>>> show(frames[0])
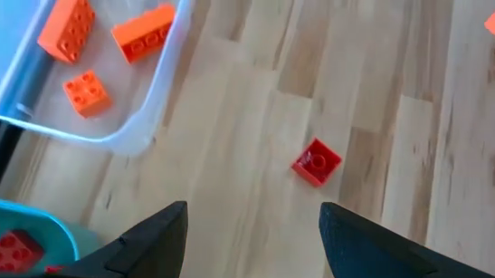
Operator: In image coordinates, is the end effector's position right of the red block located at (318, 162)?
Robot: No.
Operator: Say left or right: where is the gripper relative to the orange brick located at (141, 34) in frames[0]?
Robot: Right.
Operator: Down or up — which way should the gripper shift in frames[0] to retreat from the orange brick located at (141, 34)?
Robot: Down.
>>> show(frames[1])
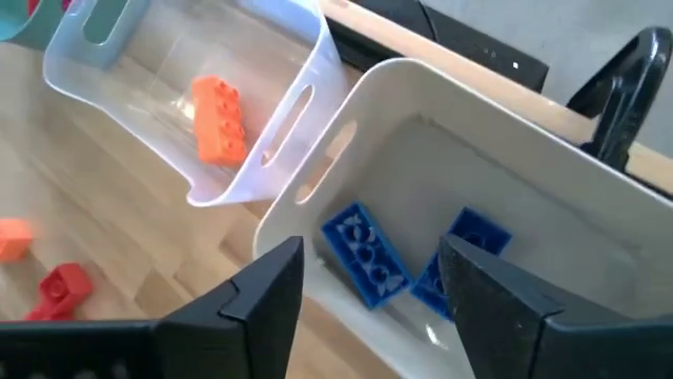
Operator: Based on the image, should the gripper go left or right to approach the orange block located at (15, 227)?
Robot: Left.
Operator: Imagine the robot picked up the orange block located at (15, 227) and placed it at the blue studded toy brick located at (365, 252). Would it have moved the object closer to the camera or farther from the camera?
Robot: Closer.
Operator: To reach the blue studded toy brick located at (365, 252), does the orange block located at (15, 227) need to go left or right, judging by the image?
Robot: Right.
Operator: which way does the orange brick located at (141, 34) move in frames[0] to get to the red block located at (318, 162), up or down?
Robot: Down.
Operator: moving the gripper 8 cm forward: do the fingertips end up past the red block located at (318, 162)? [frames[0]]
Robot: No.
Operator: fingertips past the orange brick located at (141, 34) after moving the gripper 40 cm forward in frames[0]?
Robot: Yes.
